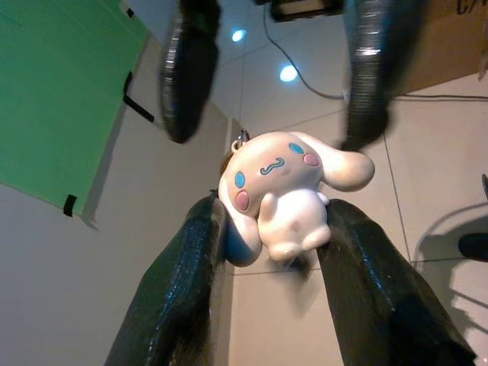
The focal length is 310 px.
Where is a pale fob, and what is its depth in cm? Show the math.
Location: (271, 197)
Edge pixels: (224, 204), (367, 183)
Size in the image = √((367 - 224)² + (204 - 183)²) = 145 px
True size ≈ 4.6 cm
Distance from the camera = focal length · true size / size in the image = 310 · 4.6 / 145 = 9.8 cm
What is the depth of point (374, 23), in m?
0.079
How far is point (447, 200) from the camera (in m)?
0.835
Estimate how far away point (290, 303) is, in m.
0.882
